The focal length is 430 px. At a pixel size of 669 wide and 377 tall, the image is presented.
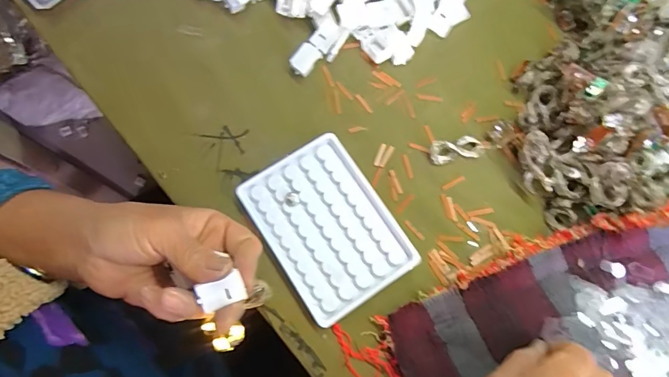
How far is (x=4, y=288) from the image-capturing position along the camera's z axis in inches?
10.11

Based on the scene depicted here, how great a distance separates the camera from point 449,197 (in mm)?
362

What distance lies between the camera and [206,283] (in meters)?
0.255

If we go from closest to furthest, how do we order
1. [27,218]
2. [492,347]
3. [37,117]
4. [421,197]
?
[27,218]
[492,347]
[421,197]
[37,117]

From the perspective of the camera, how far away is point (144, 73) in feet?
1.252

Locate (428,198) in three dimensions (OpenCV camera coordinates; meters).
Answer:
(0.080, 0.008, 0.363)

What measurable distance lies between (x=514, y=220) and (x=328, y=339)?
18.3 centimetres

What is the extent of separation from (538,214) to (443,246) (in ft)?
0.293

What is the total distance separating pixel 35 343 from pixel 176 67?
9.48 inches

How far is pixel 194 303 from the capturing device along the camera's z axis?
0.256 m

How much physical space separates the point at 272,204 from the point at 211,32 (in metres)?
0.176

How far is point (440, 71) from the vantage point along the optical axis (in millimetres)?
398

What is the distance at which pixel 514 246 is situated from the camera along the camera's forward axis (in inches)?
13.77

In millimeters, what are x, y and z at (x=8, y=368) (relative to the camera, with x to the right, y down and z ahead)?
(-188, 103, 246)

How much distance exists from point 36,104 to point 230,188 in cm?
85.3

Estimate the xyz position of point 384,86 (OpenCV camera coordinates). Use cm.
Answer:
(4.5, -9.3, 38.8)

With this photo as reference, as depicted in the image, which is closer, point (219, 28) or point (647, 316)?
point (647, 316)

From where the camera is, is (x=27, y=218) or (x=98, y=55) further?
(x=98, y=55)

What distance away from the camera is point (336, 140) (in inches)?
14.19

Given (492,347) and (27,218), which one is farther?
(492,347)

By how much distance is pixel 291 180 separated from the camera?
353mm

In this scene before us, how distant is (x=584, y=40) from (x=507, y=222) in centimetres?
18.9

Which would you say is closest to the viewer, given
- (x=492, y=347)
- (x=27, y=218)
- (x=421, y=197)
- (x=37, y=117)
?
(x=27, y=218)
